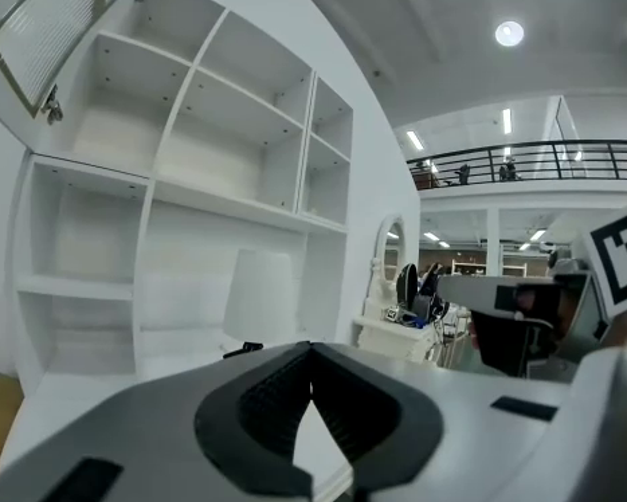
Prompt: Camera distance of the point at (434, 298)?
(A) 2819 millimetres (B) 1303 millimetres
Response: B

Prompt: depth of the point at (250, 310)
(A) 2483 millimetres (B) 1331 millimetres (C) 714 millimetres (D) 383 millimetres
Response: D

Prompt: Of the point at (159, 169) and the point at (415, 334), which sits deeper in the scene?
(A) the point at (159, 169) (B) the point at (415, 334)
Response: B

Prompt: Can you see whether the point at (384, 267) or the point at (313, 141) is farther from the camera?
(A) the point at (313, 141) (B) the point at (384, 267)
Response: B

Prompt: Give the depth of the point at (431, 148) relative to the camera.
(A) 1172 millimetres (B) 2376 millimetres (C) 578 millimetres (D) 4815 millimetres
Response: D

Prompt: Between the point at (313, 141) and the point at (431, 148), how far is it?
(A) 5786 millimetres (B) 9208 millimetres (C) 2284 millimetres (D) 3635 millimetres
Response: A

